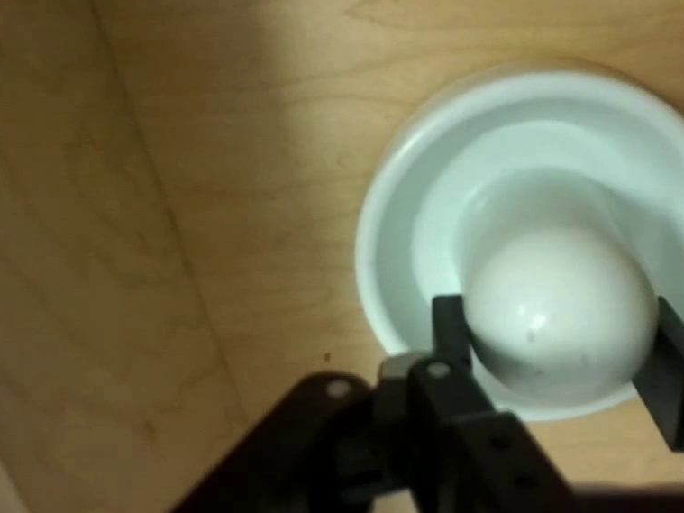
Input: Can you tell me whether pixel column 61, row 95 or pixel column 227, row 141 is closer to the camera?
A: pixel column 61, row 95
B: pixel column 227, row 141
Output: A
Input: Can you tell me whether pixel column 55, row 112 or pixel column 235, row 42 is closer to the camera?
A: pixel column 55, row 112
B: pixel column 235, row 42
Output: A
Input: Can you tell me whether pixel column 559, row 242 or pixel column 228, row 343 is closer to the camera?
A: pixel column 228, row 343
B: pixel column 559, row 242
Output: B
